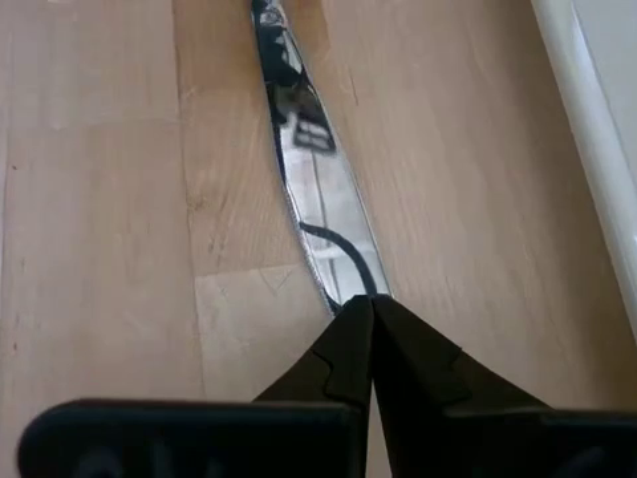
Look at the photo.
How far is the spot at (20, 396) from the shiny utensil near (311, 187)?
72 mm
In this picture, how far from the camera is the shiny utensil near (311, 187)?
99 mm
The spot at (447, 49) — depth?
113 mm
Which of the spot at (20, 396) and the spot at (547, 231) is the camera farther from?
The spot at (547, 231)
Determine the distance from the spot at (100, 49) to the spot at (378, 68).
67 mm
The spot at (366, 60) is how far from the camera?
109 mm
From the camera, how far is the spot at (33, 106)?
95 mm
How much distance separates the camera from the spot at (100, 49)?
100 mm
